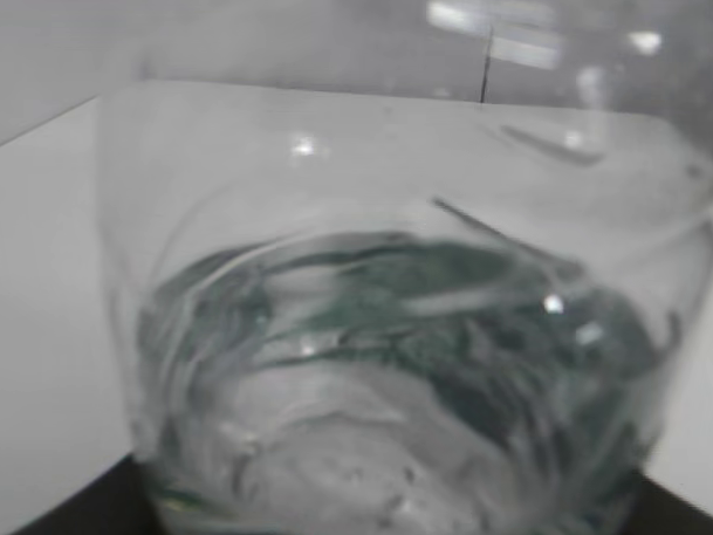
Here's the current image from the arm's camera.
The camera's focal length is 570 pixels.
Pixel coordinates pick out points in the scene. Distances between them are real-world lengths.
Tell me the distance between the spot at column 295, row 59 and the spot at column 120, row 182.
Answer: 32 centimetres
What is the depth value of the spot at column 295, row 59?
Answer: 65 centimetres
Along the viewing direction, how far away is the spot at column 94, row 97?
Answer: 58 centimetres
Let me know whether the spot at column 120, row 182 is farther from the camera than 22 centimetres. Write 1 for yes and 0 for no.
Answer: 1
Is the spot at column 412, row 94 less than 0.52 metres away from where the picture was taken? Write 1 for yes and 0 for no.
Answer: 0
